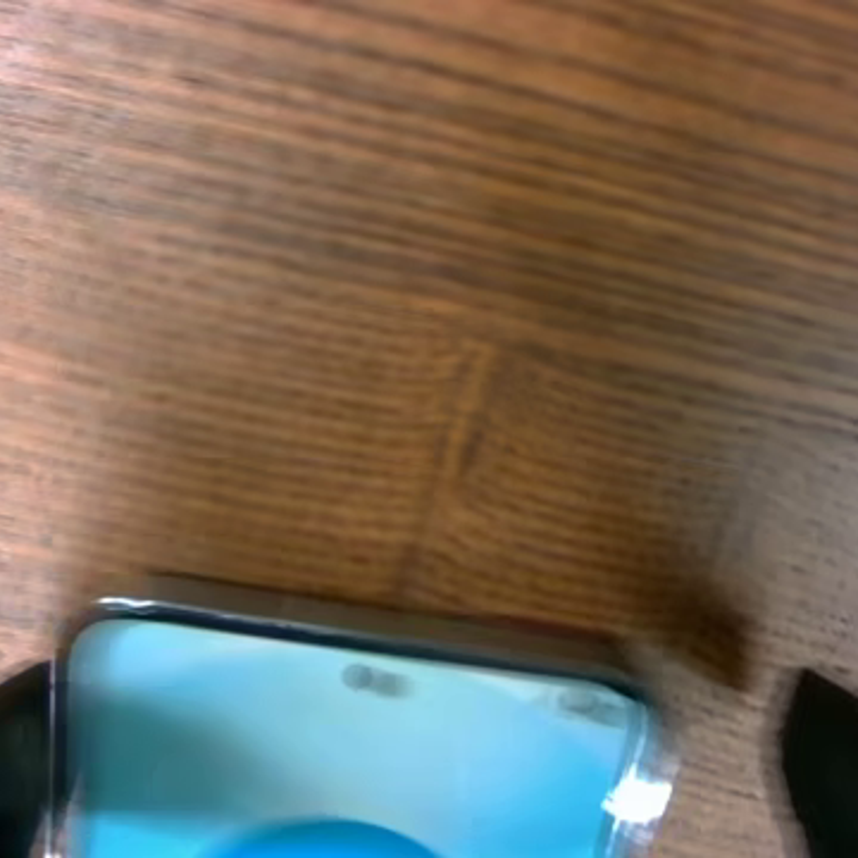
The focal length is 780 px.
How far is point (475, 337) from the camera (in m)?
0.089
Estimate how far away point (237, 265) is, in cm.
8.6
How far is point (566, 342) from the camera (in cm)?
8.9
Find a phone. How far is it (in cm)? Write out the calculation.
Location: (287, 725)
Opposite edges: (56, 718), (656, 718)
Size in pixels = 656 - 56 = 600 px
Actual size: about 7.2 cm
Distance from the camera = focal length * actual size / size in pixels = 780 * 7.2 / 600 = 9.4 cm
